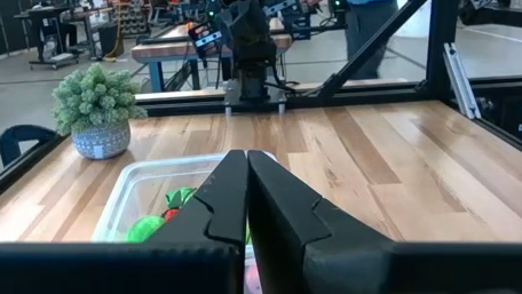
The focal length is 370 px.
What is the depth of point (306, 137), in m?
0.63
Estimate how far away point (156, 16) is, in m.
5.11
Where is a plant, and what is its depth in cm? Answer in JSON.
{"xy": [94, 94], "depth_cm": 57.2}
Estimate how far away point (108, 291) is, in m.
0.04
